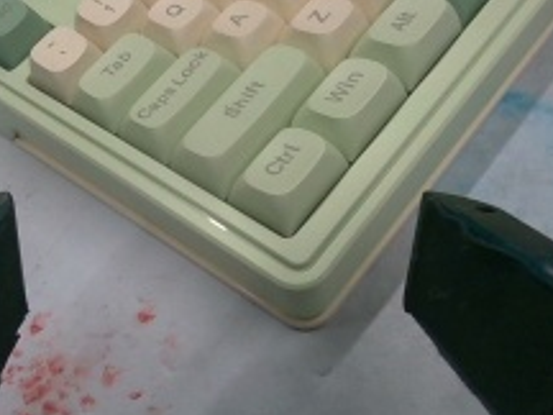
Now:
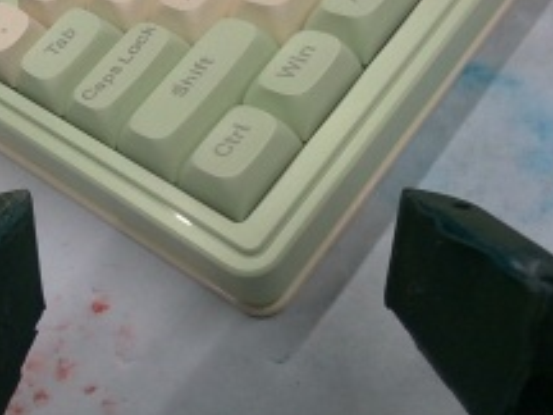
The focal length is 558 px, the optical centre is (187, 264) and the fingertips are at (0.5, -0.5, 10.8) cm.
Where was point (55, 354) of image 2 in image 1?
[101, 361]
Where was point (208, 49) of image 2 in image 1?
[259, 74]
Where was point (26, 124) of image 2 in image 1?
[81, 140]
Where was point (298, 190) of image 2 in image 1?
[344, 209]
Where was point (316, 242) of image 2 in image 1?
[360, 258]
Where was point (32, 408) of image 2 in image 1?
[79, 412]
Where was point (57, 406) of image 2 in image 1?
[103, 410]
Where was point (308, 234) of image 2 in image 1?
[353, 251]
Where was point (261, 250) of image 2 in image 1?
[308, 265]
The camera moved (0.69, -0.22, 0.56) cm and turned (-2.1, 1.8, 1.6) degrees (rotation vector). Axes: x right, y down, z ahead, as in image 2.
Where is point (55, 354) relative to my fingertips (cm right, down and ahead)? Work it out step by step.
Same point in image 1: (101, 361)
Lens distortion: small
Without the rotation = (101, 361) rotated by (2.1, -1.8, -1.6) degrees = (86, 343)
Disparity in x = 86 - 55 = 31 px
Pixels from centre = 86 - 187 = -101 px
Depth = (focal length × move right - pixels from centre × move ahead) / disparity = (558 × 0.69 - (-101) × 0.56) / 31 = (385.02 - (-56.56)) / 31 = 441.58 / 31 = 14.2 cm
Right of the camera = (x - centre x) × depth / focal length = (55 - 187) × 14.2 / 558 = -3.4 cm
Down from the camera = (y - centre y) × depth / focal length = (354 - 264) × 14.2 / 558 = 2.3 cm
Offset = (right, down, depth) - fingertips = (-3.4, 2.3, 14.2) - (0.5, -0.5, 10.8) = (-3.9, 2.8, 3.4) cm
Between the fingers? no
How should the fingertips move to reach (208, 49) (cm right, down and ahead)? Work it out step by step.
Same point in image 1: (259, 74)
Lens distortion: small
Without the rotation = (259, 74) rotated by (2.1, -1.8, -1.6) degrees = (236, 50)
Disparity in x = 236 - 208 = 28 px
Pixels from centre = 236 - 187 = 49 px
Depth = (focal length × move right - pixels from centre × move ahead) / disparity = (558 × 0.69 - 49 × 0.56) / 28 = (385.02 - 27.44) / 28 = 357.58 / 28 = 12.8 cm
Right of the camera = (x - centre x) × depth / focal length = (208 - 187) × 12.8 / 558 = 0.5 cm
Down from the camera = (y - centre y) × depth / focal length = (49 - 264) × 12.8 / 558 = -4.9 cm
Offset = (right, down, depth) - fingertips = (0.5, -4.9, 12.8) - (0.5, -0.5, 10.8) = (0.0, -4.4, 2.0) cm
Between the fingers? no
